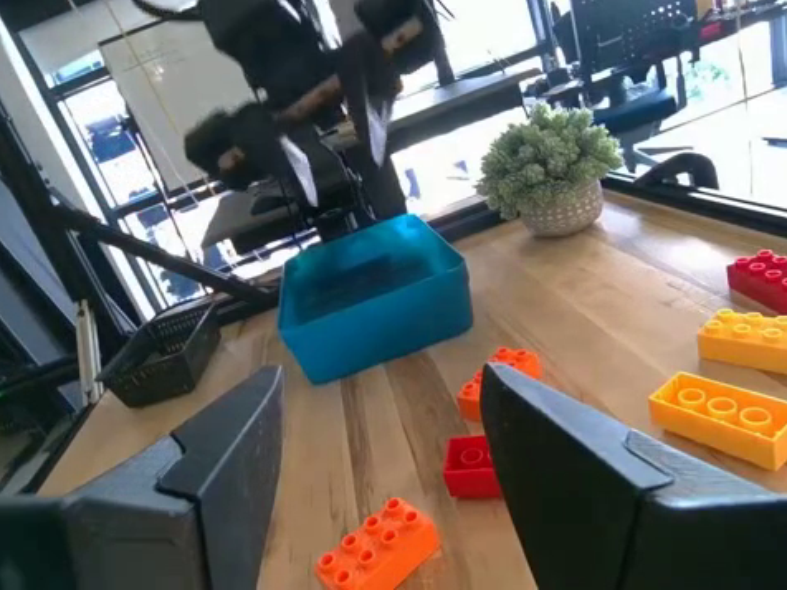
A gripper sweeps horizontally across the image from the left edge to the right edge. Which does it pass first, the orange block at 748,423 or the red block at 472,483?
the red block
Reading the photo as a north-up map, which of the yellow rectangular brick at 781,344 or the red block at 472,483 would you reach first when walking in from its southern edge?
the red block
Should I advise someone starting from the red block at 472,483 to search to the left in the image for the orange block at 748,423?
no
